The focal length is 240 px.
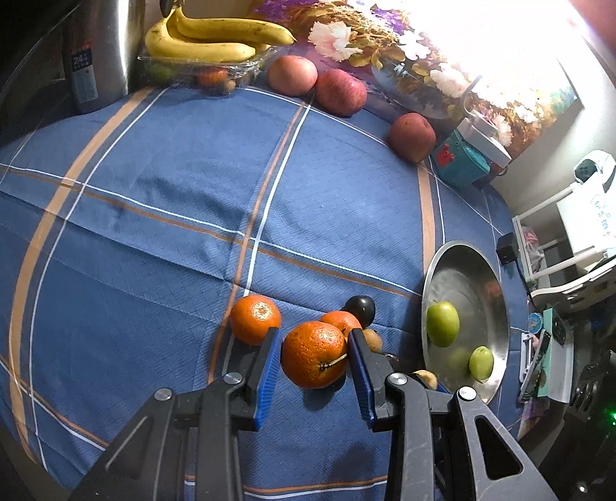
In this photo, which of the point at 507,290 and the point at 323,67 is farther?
the point at 507,290

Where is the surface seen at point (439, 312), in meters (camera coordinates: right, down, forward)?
(0.133, 0.043, 0.219)

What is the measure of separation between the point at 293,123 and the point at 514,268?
1.826 ft

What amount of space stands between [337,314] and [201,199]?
153mm

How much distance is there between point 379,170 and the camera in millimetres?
286

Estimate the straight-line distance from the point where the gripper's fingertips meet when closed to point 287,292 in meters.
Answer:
0.069

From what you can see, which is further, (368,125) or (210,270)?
(368,125)

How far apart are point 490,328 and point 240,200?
0.397 m

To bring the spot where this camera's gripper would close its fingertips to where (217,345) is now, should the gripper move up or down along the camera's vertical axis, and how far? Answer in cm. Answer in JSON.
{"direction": "down", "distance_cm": 2.1}

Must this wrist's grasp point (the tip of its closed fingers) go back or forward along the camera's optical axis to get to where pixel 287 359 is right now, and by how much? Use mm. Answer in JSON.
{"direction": "back", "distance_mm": 18}

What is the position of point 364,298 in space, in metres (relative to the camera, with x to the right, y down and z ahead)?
(0.046, 0.024, 0.201)

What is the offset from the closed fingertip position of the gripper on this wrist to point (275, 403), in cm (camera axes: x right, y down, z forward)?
(-2.8, 6.9, 3.4)

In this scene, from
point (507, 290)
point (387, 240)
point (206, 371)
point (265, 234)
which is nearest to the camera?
point (206, 371)

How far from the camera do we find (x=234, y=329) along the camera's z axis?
0.152 metres

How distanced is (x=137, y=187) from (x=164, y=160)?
3.9 cm

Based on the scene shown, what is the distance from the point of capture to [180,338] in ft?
0.501

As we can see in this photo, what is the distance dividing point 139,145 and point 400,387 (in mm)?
296

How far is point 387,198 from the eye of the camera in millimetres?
274

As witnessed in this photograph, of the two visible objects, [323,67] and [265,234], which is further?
[323,67]

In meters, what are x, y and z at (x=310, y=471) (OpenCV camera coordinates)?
(-0.001, 0.175, 0.152)

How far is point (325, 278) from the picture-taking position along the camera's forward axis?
212 millimetres

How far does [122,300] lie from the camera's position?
14.0 cm

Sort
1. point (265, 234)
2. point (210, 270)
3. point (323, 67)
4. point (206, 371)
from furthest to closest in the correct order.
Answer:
point (323, 67)
point (265, 234)
point (210, 270)
point (206, 371)

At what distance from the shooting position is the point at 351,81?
253mm

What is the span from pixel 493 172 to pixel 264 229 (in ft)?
1.686

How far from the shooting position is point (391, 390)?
0.238 ft

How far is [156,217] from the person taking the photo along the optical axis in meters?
0.169
